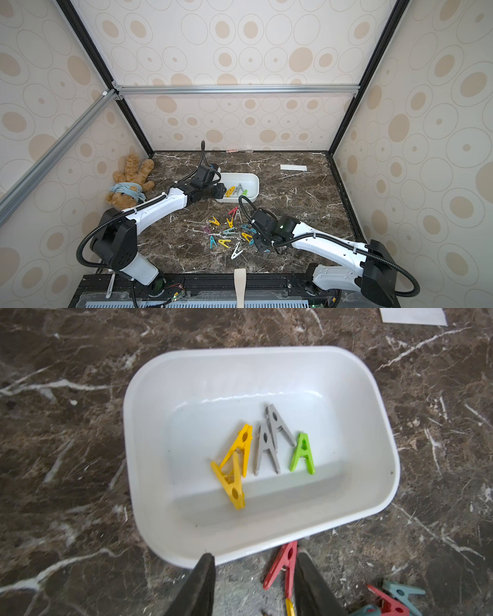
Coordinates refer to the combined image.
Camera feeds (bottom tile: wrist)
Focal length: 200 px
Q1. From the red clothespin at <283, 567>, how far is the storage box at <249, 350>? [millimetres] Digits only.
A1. 210

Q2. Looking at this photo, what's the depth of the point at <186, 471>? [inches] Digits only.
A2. 8.4

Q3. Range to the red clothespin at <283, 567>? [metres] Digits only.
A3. 0.218

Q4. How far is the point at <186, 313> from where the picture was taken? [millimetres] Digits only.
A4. 243

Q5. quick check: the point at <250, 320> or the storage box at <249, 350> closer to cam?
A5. storage box at <249, 350>

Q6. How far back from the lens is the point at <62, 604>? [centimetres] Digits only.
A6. 17.9

